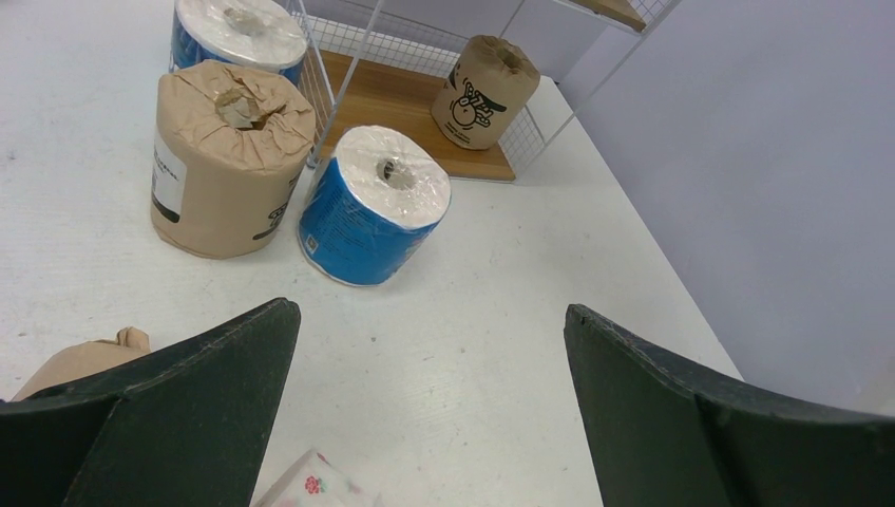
### Does the blue-wrapped paper towel roll at (380, 190) appear on the left or right relative to the tool tip?
left

### How far forward along the gripper's axis does the blue-wrapped paper towel roll at (380, 190) sit relative to the gripper's fingertips in cm?
19.5

